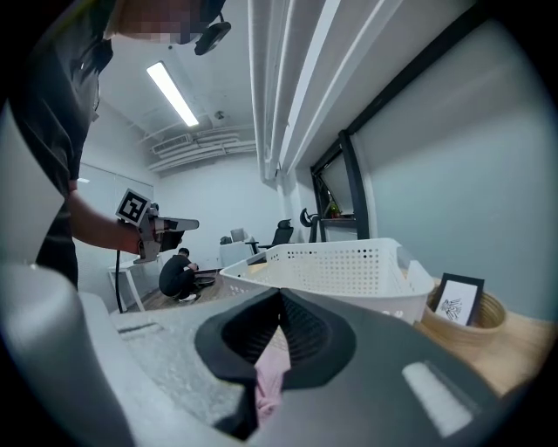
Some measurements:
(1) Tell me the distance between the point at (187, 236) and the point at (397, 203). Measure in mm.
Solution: Approx. 3779 mm.
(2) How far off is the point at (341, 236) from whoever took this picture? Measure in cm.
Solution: Approx. 165.9 cm.
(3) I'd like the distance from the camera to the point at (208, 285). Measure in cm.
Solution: Approx. 229.4 cm.
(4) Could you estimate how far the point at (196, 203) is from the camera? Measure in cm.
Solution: Approx. 287.7 cm.
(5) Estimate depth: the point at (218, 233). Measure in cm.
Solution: Approx. 297.1 cm.
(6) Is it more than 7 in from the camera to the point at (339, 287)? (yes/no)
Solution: Yes.
